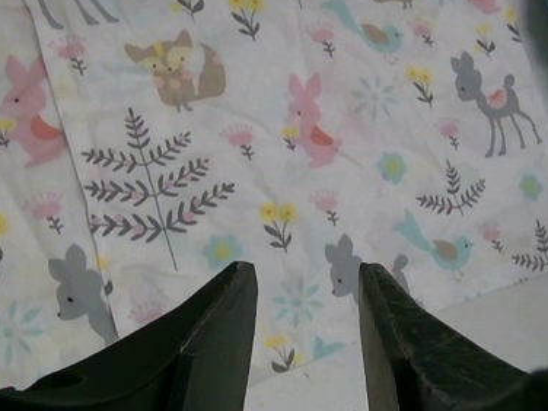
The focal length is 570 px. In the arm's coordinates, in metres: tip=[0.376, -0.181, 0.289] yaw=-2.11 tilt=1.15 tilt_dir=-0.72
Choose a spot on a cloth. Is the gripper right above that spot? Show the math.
Cloth: at (303, 101)
Spot straight below the gripper: (172, 315)
Gap right in the picture ≈ 0.092 m
Gap up in the picture ≈ 0.169 m
Picture right, in the arm's axes = (cos(yaw), sin(yaw)) = (cos(-2.11), sin(-2.11)) = (-0.513, -0.858)
Picture up, in the arm's axes = (-sin(yaw), cos(yaw)) = (0.858, -0.513)
Move = gap right * picture right + gap up * picture up = 0.092 * (-0.513, -0.858) + 0.169 * (0.858, -0.513) = (0.098, -0.166) m
Target = tip + move = (0.376, -0.181) + (0.098, -0.166) = (0.474, -0.347) m
Length of the move = sqrt(0.098^2 + (-0.166)^2) = 0.193 m
Lined up (within 0.02 m)? 0.193 >= 0.02, so no
